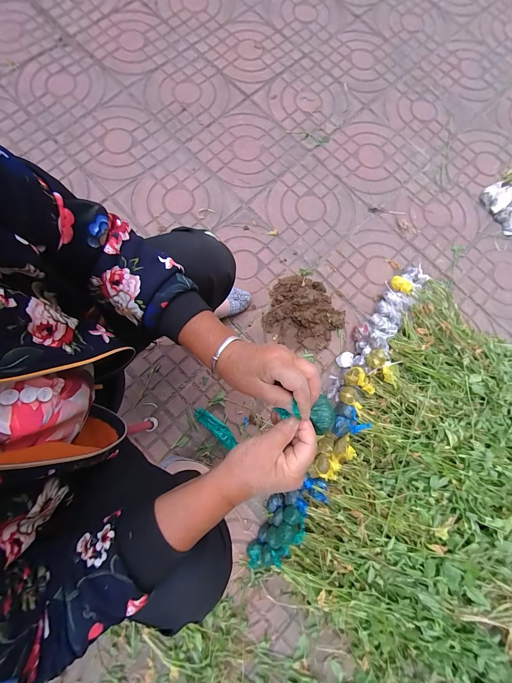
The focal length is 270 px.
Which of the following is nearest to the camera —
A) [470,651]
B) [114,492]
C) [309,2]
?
[114,492]

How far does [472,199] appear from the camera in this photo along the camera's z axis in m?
0.910

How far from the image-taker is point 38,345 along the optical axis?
231mm

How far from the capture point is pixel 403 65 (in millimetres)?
993

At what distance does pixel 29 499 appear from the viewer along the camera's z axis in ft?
0.702

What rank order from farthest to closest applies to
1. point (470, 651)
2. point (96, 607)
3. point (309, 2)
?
point (309, 2) > point (470, 651) > point (96, 607)

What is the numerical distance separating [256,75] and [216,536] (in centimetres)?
132.4

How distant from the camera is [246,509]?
71.2 cm

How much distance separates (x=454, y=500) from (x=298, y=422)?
676mm

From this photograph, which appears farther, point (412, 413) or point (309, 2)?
point (309, 2)

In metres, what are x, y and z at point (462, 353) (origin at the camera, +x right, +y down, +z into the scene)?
(0.568, 0.033, 0.734)

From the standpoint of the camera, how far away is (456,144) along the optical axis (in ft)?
3.114

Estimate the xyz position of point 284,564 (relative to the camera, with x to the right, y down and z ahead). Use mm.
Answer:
(68, 537, 643)

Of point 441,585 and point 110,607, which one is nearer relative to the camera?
point 110,607

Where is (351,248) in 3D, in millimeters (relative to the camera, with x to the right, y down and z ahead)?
(312, -303, 870)

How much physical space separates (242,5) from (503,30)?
1025mm

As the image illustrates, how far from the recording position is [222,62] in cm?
93.0

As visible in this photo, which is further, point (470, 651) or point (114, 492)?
point (470, 651)

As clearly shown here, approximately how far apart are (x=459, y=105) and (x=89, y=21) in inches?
52.50

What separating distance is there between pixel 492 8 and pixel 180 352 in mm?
1811

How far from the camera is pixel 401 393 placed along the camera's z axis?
0.706 metres

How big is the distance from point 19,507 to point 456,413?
88.4 centimetres

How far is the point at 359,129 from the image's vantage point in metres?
0.945
